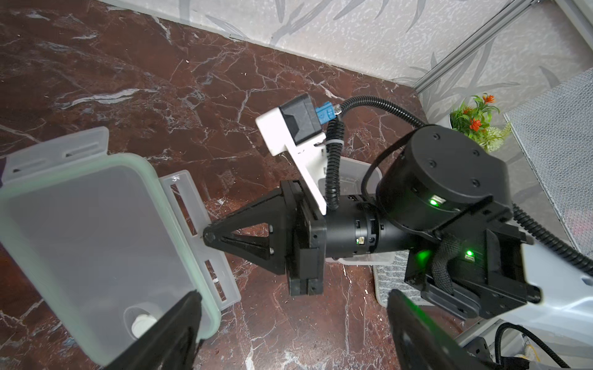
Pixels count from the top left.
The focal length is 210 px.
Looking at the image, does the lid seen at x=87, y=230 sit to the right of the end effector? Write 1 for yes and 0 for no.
0

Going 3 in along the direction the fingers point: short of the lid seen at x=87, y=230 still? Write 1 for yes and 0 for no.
0

